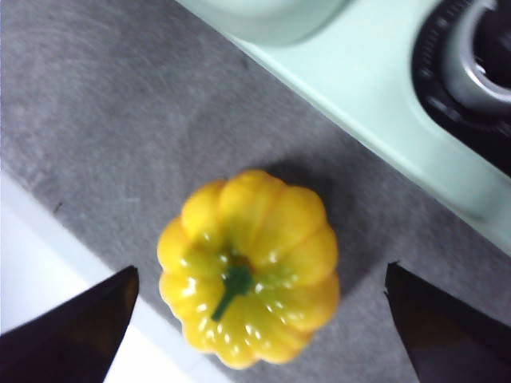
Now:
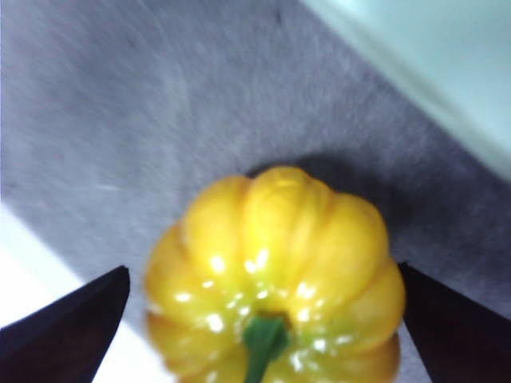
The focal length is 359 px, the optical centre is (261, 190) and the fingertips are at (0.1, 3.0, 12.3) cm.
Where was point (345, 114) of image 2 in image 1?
[299, 130]
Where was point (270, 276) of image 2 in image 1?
[239, 239]
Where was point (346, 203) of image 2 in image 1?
[293, 190]
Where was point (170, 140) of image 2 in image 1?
[175, 160]
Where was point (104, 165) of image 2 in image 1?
[128, 183]
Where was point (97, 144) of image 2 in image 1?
[122, 167]
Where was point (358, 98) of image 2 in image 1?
[307, 118]
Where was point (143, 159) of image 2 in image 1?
[156, 176]
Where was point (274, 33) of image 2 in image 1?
[243, 76]
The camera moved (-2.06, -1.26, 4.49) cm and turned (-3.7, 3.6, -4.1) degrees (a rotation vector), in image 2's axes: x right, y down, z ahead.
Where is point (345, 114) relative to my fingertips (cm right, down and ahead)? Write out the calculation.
Same point in image 1: (299, 130)
Lens distortion: small
Corrected for the turn = (299, 130) rotated by (3.7, -3.6, 4.1) degrees = (282, 108)
Disparity in x = 282 − 345 = -63 px
Pixels from centre = 282 − 261 = 21 px
Depth = (focal length × move right − pixels from centre × move ahead) / disparity = (359 × (-2.06) − 21 × 4.49) / (-63) = (-739.54 − 94.29) / (-63) = -833.83 / (-63) = 13.2 cm
Right of the camera = (x − centre x) × depth / focal length = (345 − 261) × 13.2 / 359 = 3.1 cm
Down from the camera = (y − centre y) × depth / focal length = (114 − 190) × 13.2 / 359 = -2.8 cm
From the fingertips = (right, down, depth) − fingertips = (3.1, -2.8, 13.2) − (0.1, 3.0, 12.3) = (3.0, -5.8, 0.9) cm
Would closing now pinch that exact spot? no
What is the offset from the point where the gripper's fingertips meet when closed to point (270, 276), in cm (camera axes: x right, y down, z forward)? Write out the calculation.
Same point in image 1: (239, 239)
Lens distortion: small
Corrected for the turn = (239, 239) rotated by (3.7, -3.6, 4.1) degrees = (214, 213)
Disparity in y = 213 − 276 = -63 px
Pixels from centre = 213 − 190 = 23 px
Depth = (focal length × move down − pixels from centre × move ahead) / disparity = (359 × (-1.26) − 23 × 4.49) / (-63) = (-452.34 − 103.27) / (-63) = -555.61 / (-63) = 8.8 cm
Right of the camera = (x − centre x) × depth / focal length = (270 − 261) × 8.8 / 359 = 0.2 cm
Down from the camera = (y − centre y) × depth / focal length = (276 − 190) × 8.8 / 359 = 2.1 cm
From the fingertips = (right, down, depth) − fingertips = (0.2, 2.1, 8.8) − (0.1, 3.0, 12.3) = (0.1, -0.9, -3.5) cm
Would closing now pinch that exact spot? no
